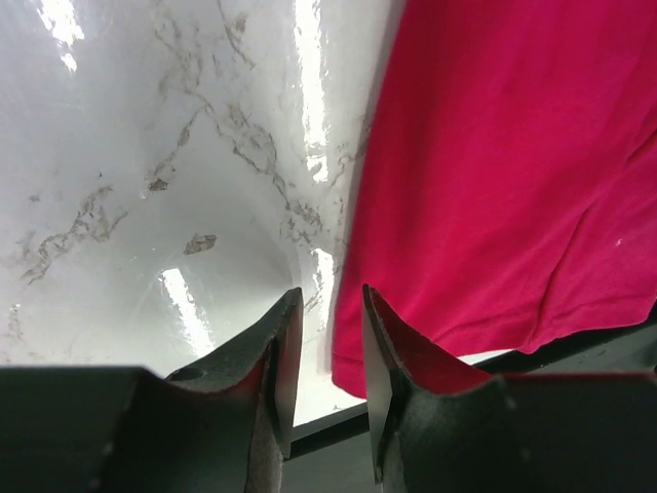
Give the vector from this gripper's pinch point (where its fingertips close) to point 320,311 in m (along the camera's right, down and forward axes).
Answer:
(-0.004, 0.008, 0.021)

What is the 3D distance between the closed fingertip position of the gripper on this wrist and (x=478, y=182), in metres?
0.071

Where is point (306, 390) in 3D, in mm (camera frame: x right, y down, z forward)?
(-14, 73, 205)

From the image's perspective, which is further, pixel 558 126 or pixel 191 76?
pixel 558 126

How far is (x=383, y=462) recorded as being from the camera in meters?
0.091

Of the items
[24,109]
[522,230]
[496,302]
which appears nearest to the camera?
[24,109]

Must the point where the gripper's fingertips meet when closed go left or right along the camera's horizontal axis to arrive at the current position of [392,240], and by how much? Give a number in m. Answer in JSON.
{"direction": "right", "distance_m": 0.024}

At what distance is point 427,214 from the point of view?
14.8 centimetres

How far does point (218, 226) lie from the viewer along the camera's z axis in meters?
0.128

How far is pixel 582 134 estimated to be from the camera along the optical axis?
152 mm

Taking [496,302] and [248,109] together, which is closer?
[248,109]

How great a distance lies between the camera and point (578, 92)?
5.49 inches

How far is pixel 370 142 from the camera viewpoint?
0.127 metres

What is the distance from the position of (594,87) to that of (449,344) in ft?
0.431

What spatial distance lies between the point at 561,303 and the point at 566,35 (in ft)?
0.486

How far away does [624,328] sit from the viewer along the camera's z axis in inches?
12.11

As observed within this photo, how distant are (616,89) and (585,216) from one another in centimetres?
6.0

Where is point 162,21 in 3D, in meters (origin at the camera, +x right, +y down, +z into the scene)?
(-0.039, -0.051, 0.090)

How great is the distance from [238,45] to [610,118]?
141 mm

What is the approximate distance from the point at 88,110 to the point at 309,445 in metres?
0.222

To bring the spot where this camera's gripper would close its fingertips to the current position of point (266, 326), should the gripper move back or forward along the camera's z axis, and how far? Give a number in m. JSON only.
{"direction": "back", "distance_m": 0.043}

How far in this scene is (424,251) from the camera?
0.158 m

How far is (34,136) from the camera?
95 mm

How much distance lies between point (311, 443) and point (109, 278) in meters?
0.175

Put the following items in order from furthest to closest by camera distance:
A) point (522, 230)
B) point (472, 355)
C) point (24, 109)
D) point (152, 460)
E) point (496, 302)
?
1. point (472, 355)
2. point (496, 302)
3. point (522, 230)
4. point (24, 109)
5. point (152, 460)

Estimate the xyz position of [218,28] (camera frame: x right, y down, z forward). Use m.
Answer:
(-0.027, -0.052, 0.094)

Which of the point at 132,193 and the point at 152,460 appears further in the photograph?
the point at 132,193
